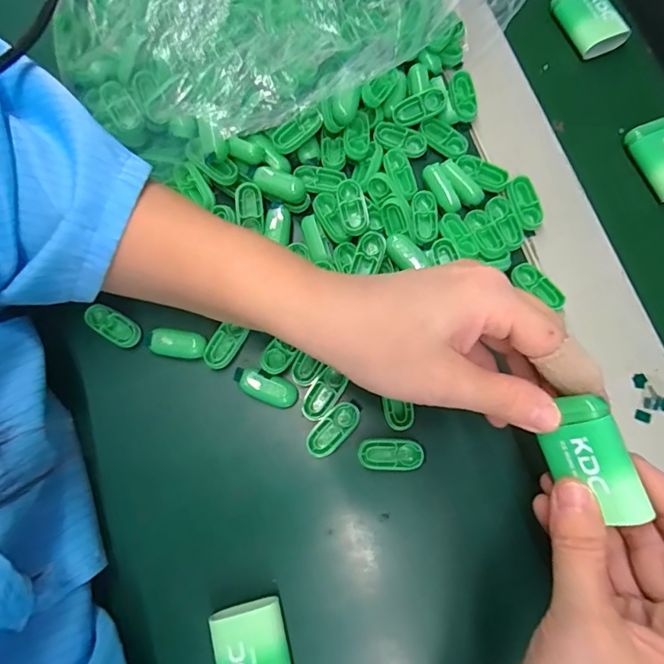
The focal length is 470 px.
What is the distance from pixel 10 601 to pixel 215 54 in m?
0.28

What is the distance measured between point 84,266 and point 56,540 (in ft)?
0.43

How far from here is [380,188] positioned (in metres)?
0.28

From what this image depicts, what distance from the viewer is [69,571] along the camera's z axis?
0.751 ft

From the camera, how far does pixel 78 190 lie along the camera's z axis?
0.21 meters

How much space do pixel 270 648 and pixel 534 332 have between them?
191 millimetres

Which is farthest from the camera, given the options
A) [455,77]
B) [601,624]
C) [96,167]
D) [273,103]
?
[455,77]

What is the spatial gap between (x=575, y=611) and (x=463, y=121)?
26.7 cm

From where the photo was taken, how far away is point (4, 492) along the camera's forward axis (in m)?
0.20

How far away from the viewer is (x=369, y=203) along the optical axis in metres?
0.28

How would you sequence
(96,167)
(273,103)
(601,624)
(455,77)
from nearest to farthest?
(601,624) → (96,167) → (273,103) → (455,77)

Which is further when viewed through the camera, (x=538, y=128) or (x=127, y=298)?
(x=538, y=128)

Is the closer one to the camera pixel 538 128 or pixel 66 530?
pixel 66 530

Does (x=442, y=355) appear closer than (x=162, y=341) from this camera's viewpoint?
Yes

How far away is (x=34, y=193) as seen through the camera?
21.6cm

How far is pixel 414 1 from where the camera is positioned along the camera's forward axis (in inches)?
10.17

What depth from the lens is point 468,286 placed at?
0.19 meters

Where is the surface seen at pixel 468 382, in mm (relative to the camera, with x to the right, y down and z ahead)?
(55, 20, 187)

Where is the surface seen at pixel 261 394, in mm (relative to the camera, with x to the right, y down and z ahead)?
(-39, 34, 259)

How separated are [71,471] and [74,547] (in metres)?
0.04

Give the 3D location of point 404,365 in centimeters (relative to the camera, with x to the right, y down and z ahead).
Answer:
(2.9, 1.3, 18.8)

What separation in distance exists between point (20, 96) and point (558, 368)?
28.4cm

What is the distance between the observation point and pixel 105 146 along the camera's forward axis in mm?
223
